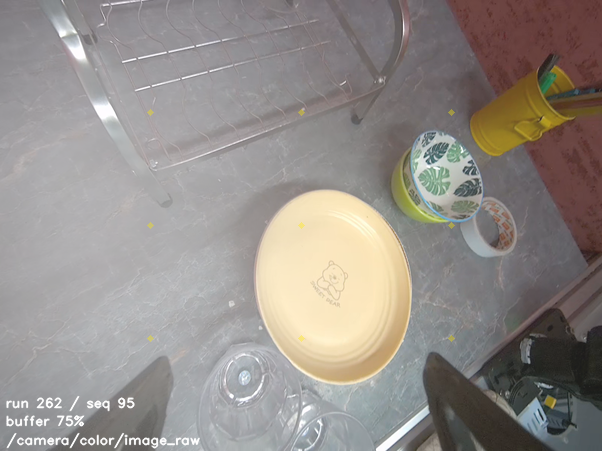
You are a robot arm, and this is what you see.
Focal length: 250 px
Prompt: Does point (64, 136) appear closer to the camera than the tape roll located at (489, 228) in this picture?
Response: Yes

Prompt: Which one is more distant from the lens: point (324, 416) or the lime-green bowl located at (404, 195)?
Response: The lime-green bowl located at (404, 195)

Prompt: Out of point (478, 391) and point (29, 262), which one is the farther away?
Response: Point (29, 262)

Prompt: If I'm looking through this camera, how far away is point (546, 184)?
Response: Around 0.578 m

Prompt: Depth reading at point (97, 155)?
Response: Around 0.297 m

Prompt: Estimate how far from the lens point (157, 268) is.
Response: Around 0.288 m

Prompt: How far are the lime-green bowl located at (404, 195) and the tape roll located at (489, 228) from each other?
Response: Around 0.218 m

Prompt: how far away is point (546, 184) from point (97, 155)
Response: Around 0.841 m

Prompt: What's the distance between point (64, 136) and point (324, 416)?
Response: Around 0.434 m

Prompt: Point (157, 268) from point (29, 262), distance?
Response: Around 0.118 m

